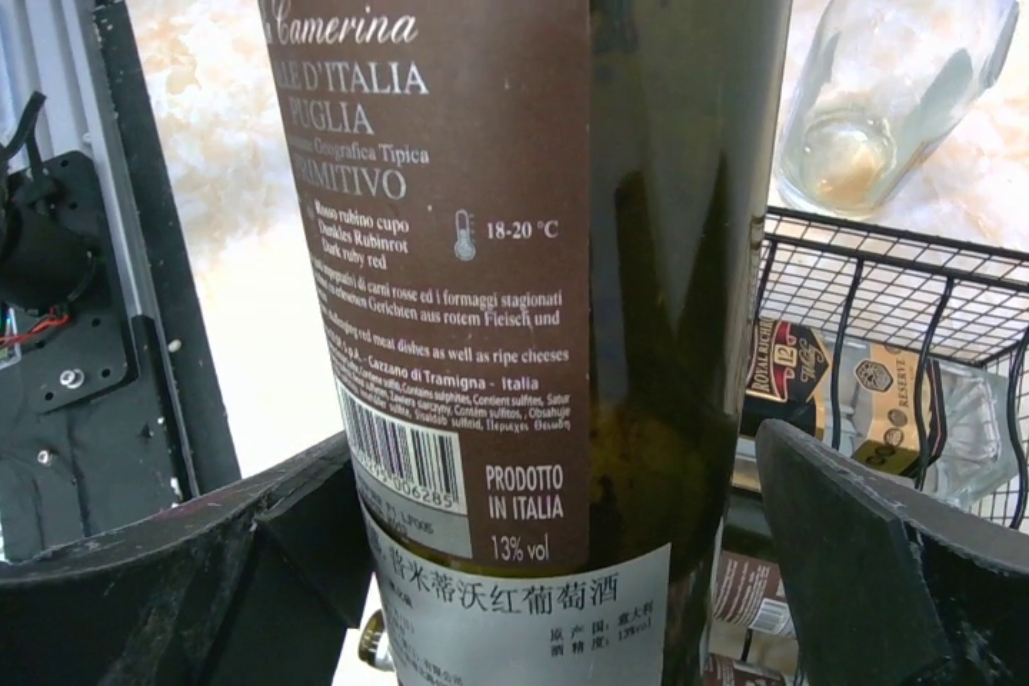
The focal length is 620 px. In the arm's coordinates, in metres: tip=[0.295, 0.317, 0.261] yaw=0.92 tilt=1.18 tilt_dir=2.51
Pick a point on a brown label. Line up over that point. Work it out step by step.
Brown label: at (433, 92)
Spot straight below the gripper: (571, 432)
Error right in the picture: about -0.008 m
Error up in the picture: about 0.017 m
Picture right, in the arm's axes = (cos(yaw), sin(yaw)) = (cos(0.92), sin(0.92)) = (0.606, 0.796)
Picture up, in the arm's axes = (-sin(yaw), cos(yaw)) = (-0.796, 0.606)
Move = error right * picture right + error up * picture up = -0.008 * (0.606, 0.796) + 0.017 * (-0.796, 0.606) = (-0.018, 0.004) m
New position = tip + move = (0.295, 0.317) + (-0.018, 0.004) = (0.277, 0.321) m
Distance to move = sqrt((-0.018)^2 + 0.004^2) = 0.018 m
Lined up already (within 0.02 m)? 0.018 < 0.02, so yes
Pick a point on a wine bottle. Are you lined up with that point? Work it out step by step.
Wine bottle: at (530, 136)
Spot straight below the gripper: (571, 432)
Error right in the picture: about 0.002 m
Error up in the picture: about 0.014 m
Picture right, in the arm's axes = (cos(yaw), sin(yaw)) = (cos(0.92), sin(0.92)) = (0.606, 0.796)
Picture up, in the arm's axes = (-sin(yaw), cos(yaw)) = (-0.796, 0.606)
Move = error right * picture right + error up * picture up = 0.002 * (0.606, 0.796) + 0.014 * (-0.796, 0.606) = (-0.010, 0.010) m
New position = tip + move = (0.295, 0.317) + (-0.010, 0.010) = (0.285, 0.327) m
Distance to move = sqrt((-0.010)^2 + 0.010^2) = 0.014 m
Lined up (within 0.02 m)? 0.014 < 0.02, so yes
